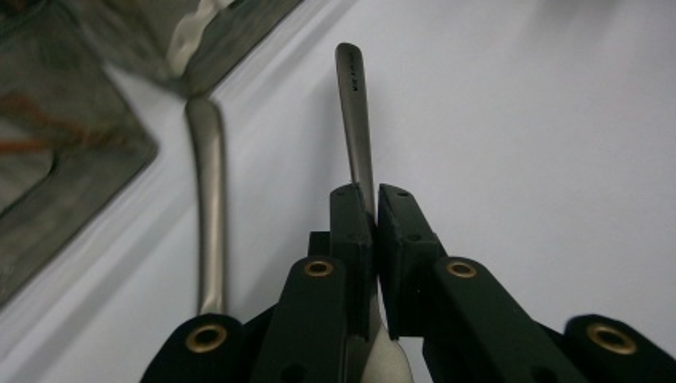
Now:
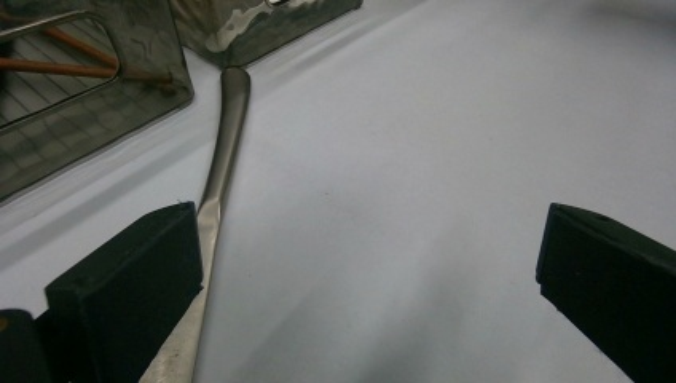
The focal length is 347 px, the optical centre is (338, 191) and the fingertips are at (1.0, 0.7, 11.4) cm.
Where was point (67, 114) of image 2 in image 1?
[17, 214]
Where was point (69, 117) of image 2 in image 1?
[19, 214]
